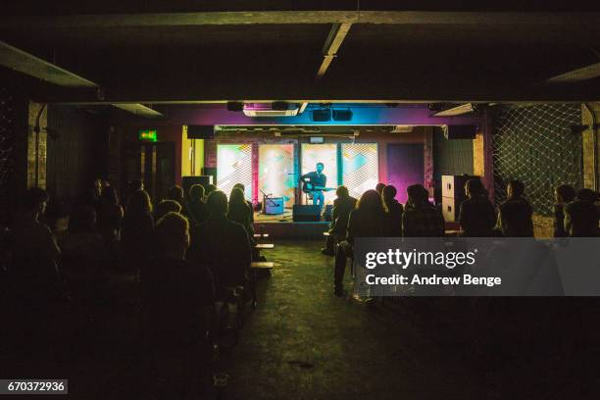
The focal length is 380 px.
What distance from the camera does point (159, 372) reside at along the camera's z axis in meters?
2.52

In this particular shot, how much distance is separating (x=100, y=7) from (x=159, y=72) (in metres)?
2.75

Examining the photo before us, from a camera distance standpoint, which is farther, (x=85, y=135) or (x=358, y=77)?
(x=85, y=135)

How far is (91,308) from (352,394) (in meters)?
3.25

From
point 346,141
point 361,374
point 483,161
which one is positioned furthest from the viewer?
point 346,141

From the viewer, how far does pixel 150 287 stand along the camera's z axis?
2.22 m

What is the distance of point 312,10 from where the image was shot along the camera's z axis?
10.4ft

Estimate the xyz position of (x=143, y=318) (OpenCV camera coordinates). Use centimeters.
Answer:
(-94, 71, 227)

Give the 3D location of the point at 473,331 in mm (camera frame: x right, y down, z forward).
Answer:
(1707, 1301, 3707)

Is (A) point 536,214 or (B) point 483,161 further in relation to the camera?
(B) point 483,161

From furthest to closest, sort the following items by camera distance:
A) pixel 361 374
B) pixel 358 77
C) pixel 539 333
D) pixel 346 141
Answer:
pixel 346 141 → pixel 358 77 → pixel 539 333 → pixel 361 374

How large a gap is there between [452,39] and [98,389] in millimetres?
5225

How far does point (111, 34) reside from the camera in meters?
4.49

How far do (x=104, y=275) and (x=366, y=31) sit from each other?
15.9 ft

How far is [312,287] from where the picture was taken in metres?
5.37

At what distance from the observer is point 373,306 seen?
180 inches

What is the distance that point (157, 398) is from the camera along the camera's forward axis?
2.53 metres

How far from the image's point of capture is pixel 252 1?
127 inches

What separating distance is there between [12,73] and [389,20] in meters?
5.70

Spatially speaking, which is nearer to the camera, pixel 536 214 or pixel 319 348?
pixel 319 348

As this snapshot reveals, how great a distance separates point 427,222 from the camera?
177 inches

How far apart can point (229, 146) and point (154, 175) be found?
3.88m

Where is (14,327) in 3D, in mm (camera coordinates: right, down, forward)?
(-2741, 1227, 3604)
